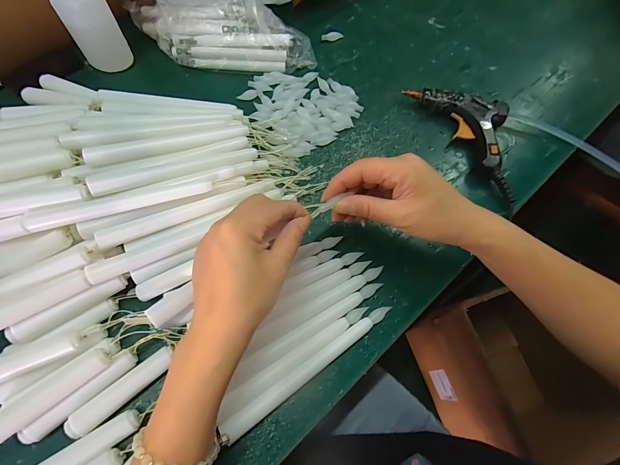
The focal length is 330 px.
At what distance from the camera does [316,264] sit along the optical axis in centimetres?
31.7

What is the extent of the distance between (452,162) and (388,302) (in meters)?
0.19

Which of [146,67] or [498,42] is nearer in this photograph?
[146,67]

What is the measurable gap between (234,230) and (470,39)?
459 mm

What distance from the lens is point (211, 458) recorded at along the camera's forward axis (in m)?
0.21

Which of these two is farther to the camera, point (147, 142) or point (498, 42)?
point (498, 42)

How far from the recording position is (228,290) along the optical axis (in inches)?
8.27

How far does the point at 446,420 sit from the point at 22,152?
106.4 centimetres

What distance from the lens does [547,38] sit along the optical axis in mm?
475

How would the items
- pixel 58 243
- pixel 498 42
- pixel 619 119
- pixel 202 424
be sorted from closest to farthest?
1. pixel 202 424
2. pixel 58 243
3. pixel 498 42
4. pixel 619 119

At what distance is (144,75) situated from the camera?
40.3 cm

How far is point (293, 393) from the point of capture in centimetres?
27.9

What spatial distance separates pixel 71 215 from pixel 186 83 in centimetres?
21.6

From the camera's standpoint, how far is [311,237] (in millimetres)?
337

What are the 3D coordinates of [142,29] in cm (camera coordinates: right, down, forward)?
(-21.7, -26.3, 42.4)

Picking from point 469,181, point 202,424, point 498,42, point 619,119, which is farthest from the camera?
point 619,119

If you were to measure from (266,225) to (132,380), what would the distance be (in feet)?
0.60

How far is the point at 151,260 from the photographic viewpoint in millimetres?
296

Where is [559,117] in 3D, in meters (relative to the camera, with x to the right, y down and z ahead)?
(0.314, -0.145, 0.413)

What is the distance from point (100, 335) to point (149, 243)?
0.09 metres

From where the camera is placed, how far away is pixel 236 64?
412 millimetres

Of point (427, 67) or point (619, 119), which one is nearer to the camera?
point (427, 67)

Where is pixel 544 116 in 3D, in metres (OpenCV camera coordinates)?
(0.298, -0.148, 0.416)
